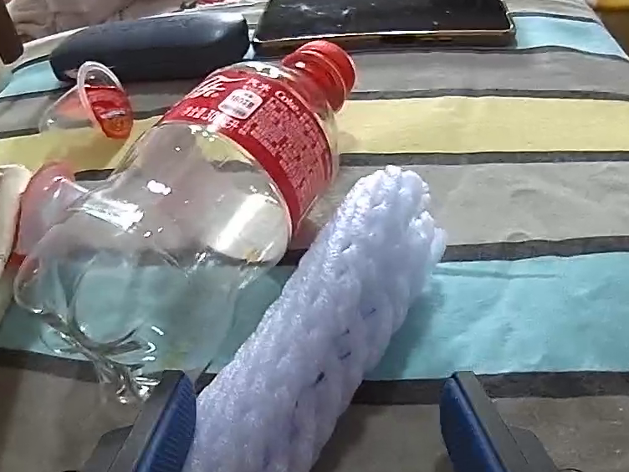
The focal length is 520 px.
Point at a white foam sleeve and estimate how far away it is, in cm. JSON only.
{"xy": [267, 416], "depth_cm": 11.8}
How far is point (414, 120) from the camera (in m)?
0.22
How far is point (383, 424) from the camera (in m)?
0.13
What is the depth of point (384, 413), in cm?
13.6
